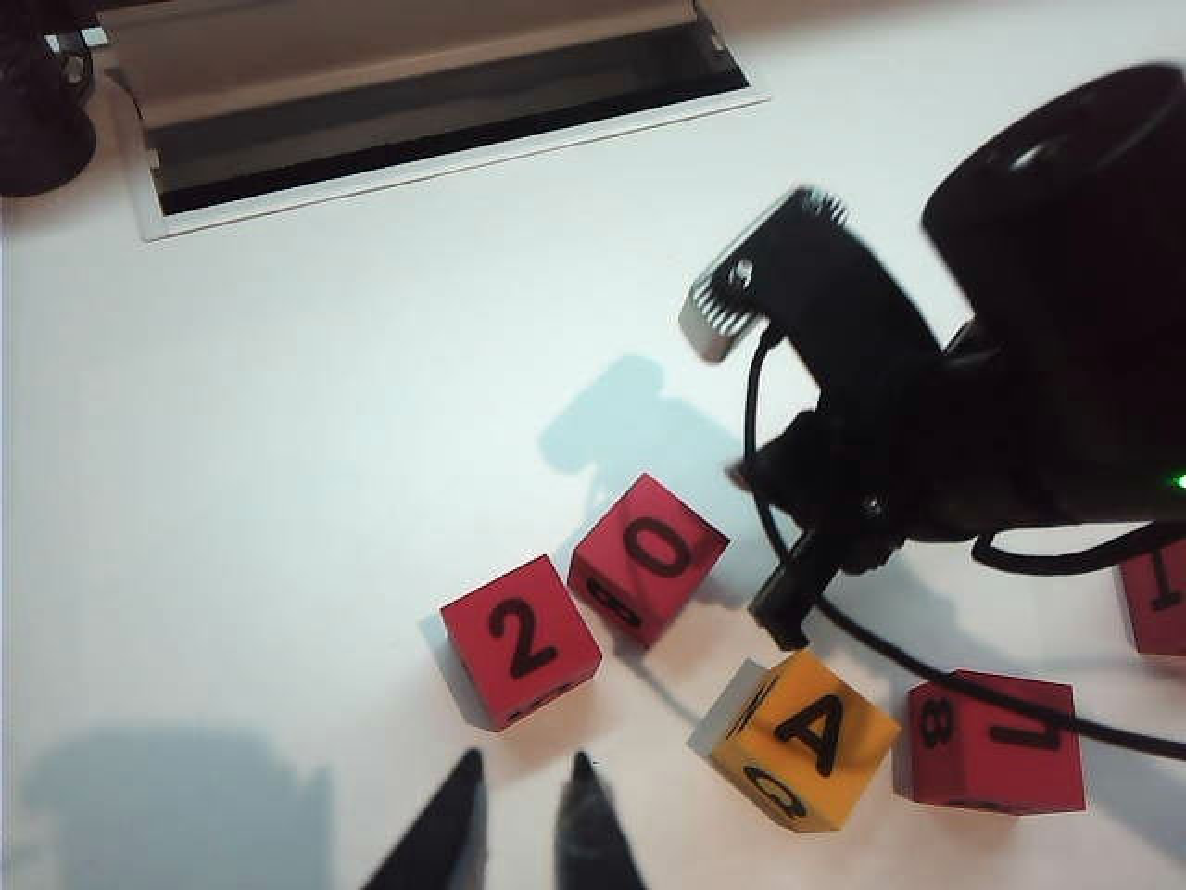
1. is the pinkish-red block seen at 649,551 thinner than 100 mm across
yes
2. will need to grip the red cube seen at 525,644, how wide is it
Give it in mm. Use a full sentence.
The breadth of the red cube seen at 525,644 is about 50 mm.
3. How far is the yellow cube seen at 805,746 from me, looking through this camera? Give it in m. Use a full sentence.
From the viewpoint of this photo, the yellow cube seen at 805,746 is 0.340 m away.
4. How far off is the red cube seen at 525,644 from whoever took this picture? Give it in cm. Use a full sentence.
The red cube seen at 525,644 lies at roughly 34.5 cm from the camera.
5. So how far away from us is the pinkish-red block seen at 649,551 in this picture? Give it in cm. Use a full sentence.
The pinkish-red block seen at 649,551 is at a depth of 36.2 cm.
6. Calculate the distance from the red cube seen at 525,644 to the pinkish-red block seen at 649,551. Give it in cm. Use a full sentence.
The estimated distance from the pinkish-red block seen at 649,551 to the red cube seen at 525,644 is 6.5 cm.
